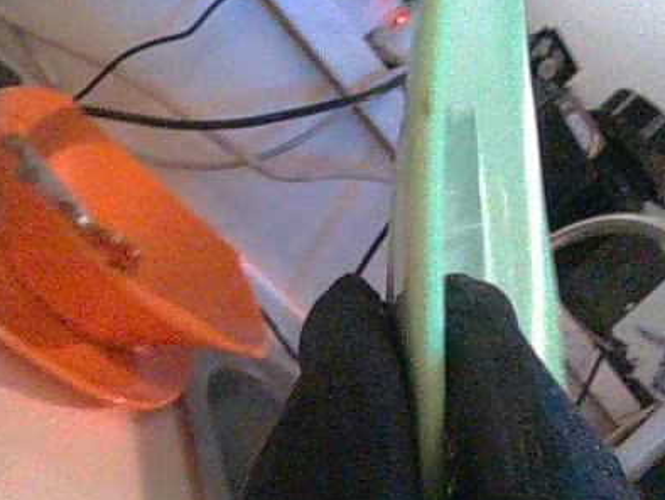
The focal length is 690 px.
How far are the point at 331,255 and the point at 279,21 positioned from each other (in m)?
0.220

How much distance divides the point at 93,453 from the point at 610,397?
715 millimetres

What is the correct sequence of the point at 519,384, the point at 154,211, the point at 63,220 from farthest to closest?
the point at 154,211
the point at 63,220
the point at 519,384

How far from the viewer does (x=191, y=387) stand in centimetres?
42.4

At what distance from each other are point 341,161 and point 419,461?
1.742ft

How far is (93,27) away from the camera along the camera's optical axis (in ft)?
1.626

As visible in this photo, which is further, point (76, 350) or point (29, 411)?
point (76, 350)

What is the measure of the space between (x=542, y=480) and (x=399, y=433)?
0.014 metres

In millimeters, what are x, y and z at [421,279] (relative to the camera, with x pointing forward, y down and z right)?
(78, 4, 10)

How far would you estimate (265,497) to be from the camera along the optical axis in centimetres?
6.3

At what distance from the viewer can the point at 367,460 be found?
6.1cm

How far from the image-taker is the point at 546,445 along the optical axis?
6.2 cm

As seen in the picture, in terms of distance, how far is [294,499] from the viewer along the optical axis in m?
0.061

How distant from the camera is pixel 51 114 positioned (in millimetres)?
396

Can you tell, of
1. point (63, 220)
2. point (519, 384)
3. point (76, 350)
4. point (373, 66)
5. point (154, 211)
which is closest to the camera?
point (519, 384)

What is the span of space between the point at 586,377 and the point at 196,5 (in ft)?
1.960

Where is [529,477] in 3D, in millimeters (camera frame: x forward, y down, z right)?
(60, 20, 18)

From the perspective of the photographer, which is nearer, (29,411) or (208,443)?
(29,411)

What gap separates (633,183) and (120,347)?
2.362 feet

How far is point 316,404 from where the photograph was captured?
0.067 m

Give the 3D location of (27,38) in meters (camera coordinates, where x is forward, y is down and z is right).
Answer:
(0.481, -0.148, -0.214)

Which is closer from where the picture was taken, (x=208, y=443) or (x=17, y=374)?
(x=17, y=374)

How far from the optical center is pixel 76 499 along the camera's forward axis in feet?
0.853
